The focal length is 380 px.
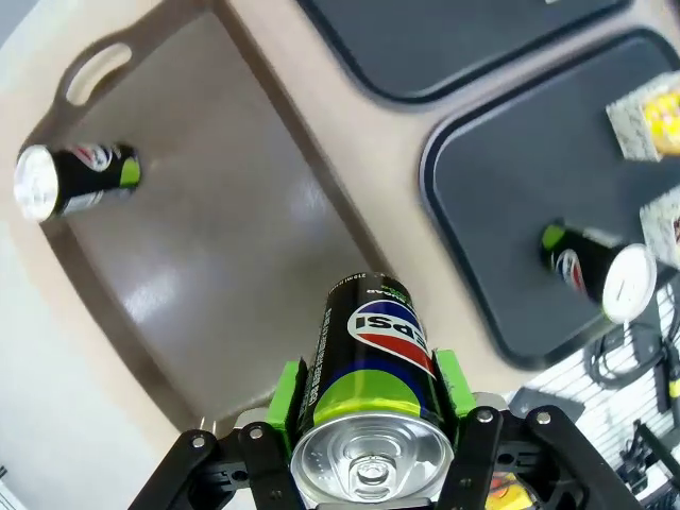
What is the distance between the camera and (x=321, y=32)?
10.71 inches

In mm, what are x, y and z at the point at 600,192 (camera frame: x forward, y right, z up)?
(309, 244, 79)

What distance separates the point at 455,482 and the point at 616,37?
1.354 ft

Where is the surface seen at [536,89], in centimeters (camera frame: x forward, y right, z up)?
(28.3, 16.6, 16.2)

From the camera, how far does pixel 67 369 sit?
1.278 ft

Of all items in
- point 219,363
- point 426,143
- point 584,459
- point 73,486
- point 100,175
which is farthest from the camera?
point 73,486

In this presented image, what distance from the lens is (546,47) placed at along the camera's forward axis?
269 millimetres

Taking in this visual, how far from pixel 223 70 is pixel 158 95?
0.213 feet

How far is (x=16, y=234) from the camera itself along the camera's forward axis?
333mm

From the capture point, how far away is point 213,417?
0.395 meters

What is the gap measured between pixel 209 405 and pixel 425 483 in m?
0.348

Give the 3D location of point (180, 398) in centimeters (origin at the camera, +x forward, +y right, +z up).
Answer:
(38.5, -18.7, -13.9)

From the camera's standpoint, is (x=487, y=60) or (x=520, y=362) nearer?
(x=487, y=60)

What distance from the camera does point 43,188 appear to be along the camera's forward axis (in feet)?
0.662

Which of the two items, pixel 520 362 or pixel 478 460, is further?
pixel 520 362

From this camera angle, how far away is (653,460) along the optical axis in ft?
1.892

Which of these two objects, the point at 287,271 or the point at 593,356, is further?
the point at 593,356

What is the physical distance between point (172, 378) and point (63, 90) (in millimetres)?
322

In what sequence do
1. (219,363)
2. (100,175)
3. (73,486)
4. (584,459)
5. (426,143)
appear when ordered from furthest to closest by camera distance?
(73,486) > (219,363) > (426,143) > (100,175) > (584,459)

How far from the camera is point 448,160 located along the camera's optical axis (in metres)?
0.306

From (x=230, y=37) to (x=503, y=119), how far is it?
9.63 inches

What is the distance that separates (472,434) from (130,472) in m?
0.559

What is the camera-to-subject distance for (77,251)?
0.333 m
